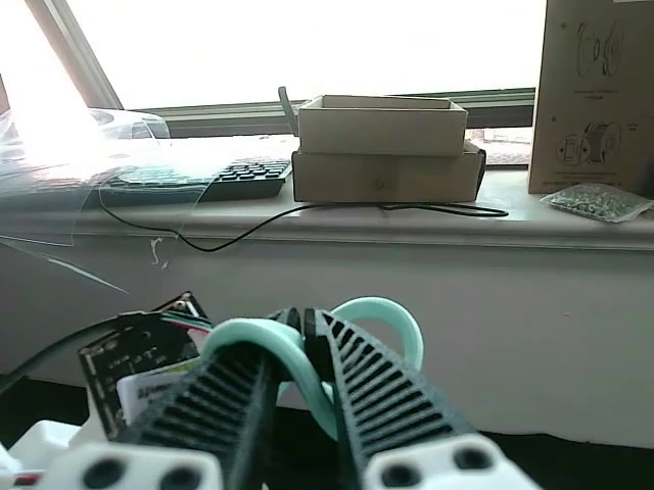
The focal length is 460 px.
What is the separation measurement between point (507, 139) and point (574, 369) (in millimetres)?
307

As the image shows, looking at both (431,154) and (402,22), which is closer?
(431,154)

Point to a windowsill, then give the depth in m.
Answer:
(572,228), 0.354 m

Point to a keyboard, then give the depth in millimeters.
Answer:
(199,183), 446 millimeters

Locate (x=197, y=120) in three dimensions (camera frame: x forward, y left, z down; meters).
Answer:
(0.705, 0.216, -0.190)

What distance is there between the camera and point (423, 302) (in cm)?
41.6

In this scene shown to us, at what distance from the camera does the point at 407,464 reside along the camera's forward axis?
75 mm

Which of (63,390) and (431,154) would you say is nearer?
(431,154)

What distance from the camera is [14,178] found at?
45.9cm

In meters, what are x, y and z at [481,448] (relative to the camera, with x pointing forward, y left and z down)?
(0.078, -0.024, 0.034)

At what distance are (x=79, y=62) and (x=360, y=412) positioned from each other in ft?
2.551

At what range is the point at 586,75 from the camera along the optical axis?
0.364 meters

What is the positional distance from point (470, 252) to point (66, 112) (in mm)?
465

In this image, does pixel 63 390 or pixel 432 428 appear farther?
pixel 63 390

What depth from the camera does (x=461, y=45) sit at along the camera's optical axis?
0.616 metres

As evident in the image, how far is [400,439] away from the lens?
8.3 cm

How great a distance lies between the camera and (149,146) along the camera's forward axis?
555mm

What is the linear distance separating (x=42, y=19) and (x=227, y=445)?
0.759 metres

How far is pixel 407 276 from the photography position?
1.335 ft
